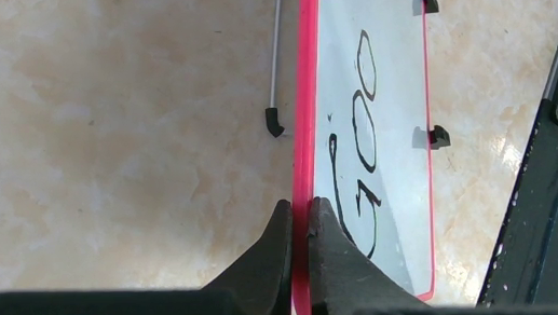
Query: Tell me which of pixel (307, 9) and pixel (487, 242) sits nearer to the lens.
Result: Pixel (307, 9).
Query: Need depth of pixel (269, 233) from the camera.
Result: Roughly 11.2 cm.
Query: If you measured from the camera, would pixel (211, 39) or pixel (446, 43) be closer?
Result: Pixel (211, 39).
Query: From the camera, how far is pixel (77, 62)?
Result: Roughly 35.1 cm.
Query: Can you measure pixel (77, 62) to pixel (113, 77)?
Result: Roughly 2.7 cm.
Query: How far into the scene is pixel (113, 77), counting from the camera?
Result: Roughly 36.0 cm.
